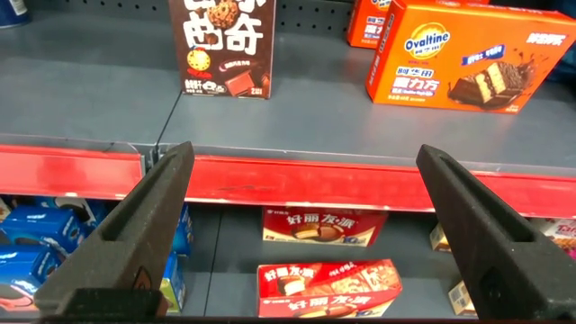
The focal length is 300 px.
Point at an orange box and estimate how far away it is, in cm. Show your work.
Location: (468, 54)
Edges: (376, 49), (556, 63)
Apparent span = √((556 − 376)² + (63 − 49)²) = 181 px
True span ≈ 18.1 cm
Distance from the camera = focal length × true span ÷ apparent span = 300 × 18.1 ÷ 181 = 30.0 cm
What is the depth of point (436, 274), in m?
0.635
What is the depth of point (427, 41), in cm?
28.6
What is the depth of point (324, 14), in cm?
48.7
